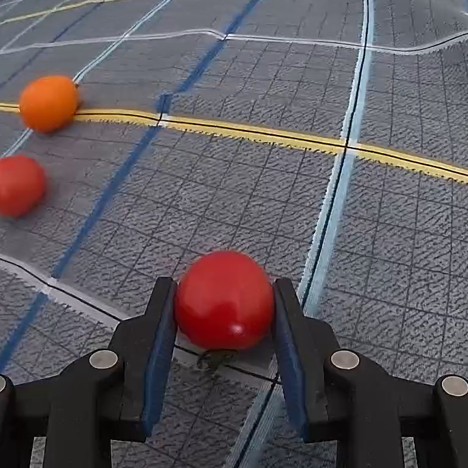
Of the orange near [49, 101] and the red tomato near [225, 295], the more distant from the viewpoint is the orange.
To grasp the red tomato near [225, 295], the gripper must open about 2.9 cm.
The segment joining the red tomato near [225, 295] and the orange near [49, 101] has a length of 17.3 cm.
